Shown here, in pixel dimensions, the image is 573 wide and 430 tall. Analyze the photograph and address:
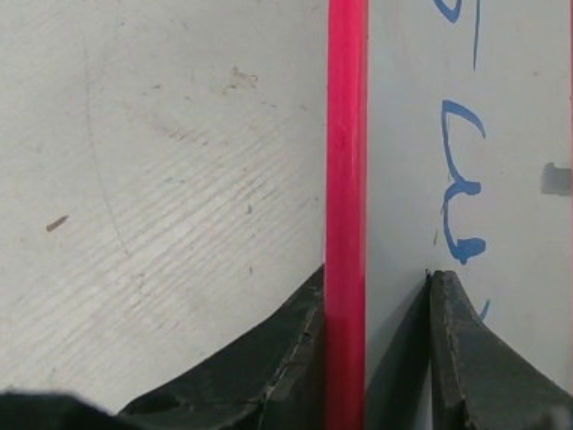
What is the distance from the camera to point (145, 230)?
37.6cm

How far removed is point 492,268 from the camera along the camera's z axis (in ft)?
0.636

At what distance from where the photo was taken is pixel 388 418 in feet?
0.396

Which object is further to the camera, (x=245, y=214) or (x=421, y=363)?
(x=245, y=214)

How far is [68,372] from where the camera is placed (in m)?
0.371

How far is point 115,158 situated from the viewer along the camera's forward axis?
37.7cm

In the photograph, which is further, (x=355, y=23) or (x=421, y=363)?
(x=421, y=363)

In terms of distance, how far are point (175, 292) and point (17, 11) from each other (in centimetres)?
17.4

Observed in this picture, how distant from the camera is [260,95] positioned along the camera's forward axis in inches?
15.03

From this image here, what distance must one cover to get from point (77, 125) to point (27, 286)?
0.089 meters

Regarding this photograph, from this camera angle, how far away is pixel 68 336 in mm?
372

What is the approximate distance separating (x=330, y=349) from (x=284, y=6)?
30.7 centimetres

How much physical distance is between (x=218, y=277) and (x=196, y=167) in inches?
2.46

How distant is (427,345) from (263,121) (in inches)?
10.16

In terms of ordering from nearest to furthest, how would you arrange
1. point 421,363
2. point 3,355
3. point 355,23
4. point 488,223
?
1. point 355,23
2. point 421,363
3. point 488,223
4. point 3,355

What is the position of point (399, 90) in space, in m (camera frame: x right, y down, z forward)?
(0.023, -0.025, 0.132)

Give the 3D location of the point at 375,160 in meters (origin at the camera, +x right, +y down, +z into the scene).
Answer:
(0.017, -0.010, 0.120)

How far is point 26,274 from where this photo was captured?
1.224ft

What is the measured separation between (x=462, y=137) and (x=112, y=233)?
250 mm

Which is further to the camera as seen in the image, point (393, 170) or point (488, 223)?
point (488, 223)

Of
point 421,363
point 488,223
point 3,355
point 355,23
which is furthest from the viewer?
point 3,355

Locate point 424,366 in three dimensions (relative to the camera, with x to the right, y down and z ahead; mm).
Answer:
(30, 33, 139)

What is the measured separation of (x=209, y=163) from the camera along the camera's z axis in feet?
1.243
